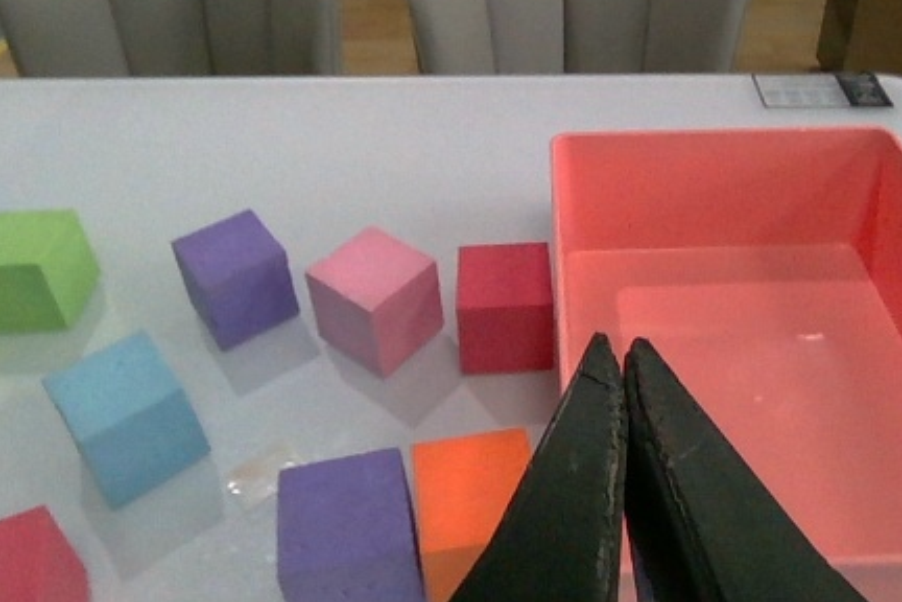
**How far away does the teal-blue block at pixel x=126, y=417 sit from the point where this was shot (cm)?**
~44.0 cm

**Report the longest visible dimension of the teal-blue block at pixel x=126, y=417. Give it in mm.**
~84 mm

